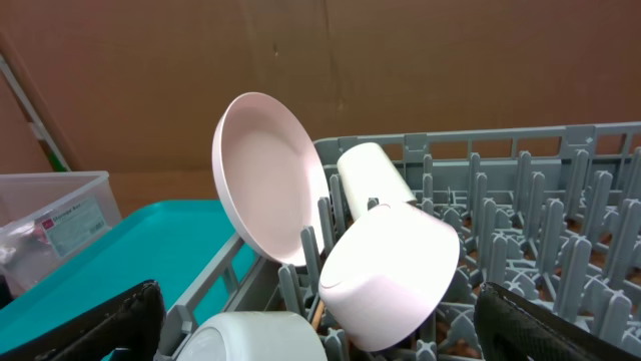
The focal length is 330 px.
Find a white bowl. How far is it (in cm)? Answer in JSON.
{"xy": [393, 260], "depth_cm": 20.8}
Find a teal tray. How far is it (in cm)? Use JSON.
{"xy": [161, 246], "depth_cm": 48.0}
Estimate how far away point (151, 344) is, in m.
0.089
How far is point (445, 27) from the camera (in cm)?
48.2
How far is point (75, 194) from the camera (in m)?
0.456
